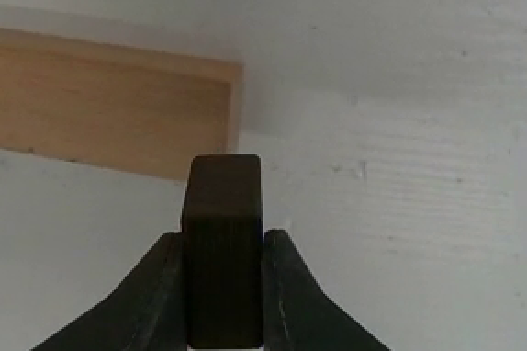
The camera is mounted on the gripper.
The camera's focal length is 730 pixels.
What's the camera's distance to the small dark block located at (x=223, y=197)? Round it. The camera is 5 inches from the small dark block located at (x=223, y=197).
